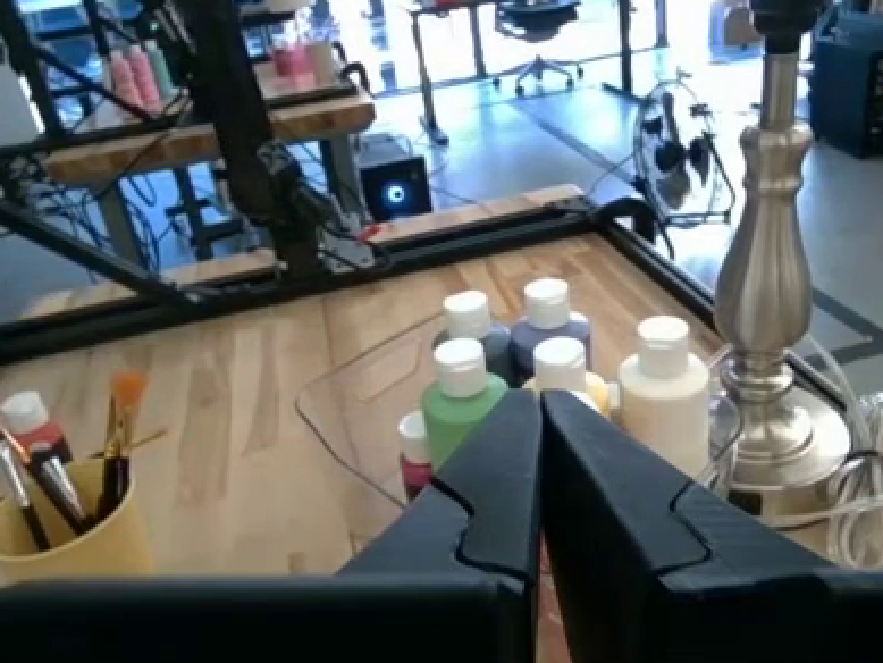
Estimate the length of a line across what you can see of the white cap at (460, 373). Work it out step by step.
True size: about 3.1 cm
Edge pixels: (460, 339), (460, 396)
Size in pixels = 396 - 339 = 57 px
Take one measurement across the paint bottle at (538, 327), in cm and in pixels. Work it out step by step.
True size: about 4.7 cm
Edge pixels: (512, 333), (585, 318)
Size in pixels = sqrt((585 - 512)^2 + (333 - 318)^2) = 75 px
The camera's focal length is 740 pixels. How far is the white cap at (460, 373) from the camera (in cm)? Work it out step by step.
Depth = focal length * true size / size in pixels = 740 * 3.1 / 57 = 40.2 cm
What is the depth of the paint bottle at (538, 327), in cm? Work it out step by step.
Depth = focal length * true size / size in pixels = 740 * 4.7 / 75 = 46.4 cm
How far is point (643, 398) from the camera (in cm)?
39.0
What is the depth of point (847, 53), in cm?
315.9
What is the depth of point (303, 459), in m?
0.601
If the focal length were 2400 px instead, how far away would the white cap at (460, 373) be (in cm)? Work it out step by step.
Depth = focal length * true size / size in pixels = 2400 * 3.1 / 57 = 130.5 cm
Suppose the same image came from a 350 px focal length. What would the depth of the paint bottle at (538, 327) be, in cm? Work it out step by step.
Depth = focal length * true size / size in pixels = 350 * 4.7 / 75 = 21.9 cm
